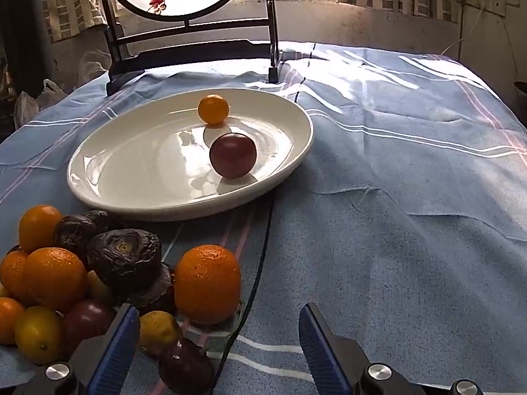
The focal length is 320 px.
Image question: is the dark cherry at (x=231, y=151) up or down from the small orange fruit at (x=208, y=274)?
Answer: up
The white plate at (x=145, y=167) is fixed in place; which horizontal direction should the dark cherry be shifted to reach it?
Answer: left
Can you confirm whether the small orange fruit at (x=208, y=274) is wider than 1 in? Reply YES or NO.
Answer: YES
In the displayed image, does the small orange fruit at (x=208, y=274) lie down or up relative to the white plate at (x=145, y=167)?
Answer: down
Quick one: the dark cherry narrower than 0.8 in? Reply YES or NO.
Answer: NO
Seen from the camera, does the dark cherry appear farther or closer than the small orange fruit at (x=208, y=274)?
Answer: farther
